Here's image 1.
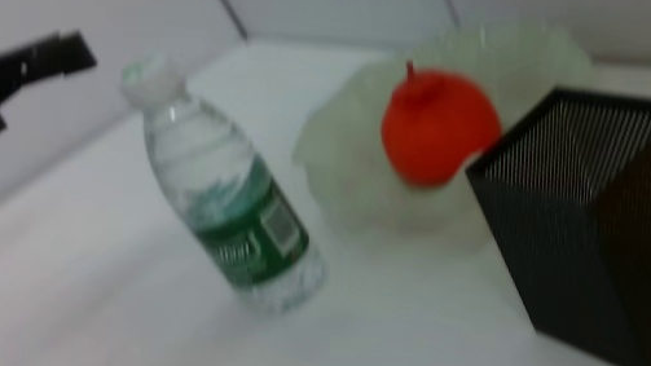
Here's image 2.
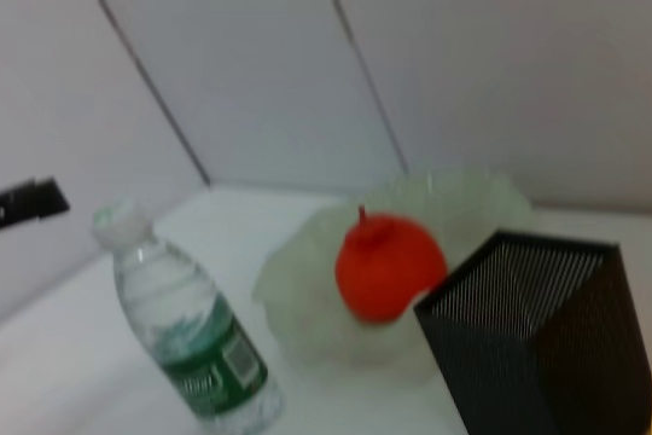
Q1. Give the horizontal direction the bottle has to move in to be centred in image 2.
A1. right

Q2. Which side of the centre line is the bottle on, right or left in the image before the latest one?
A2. left

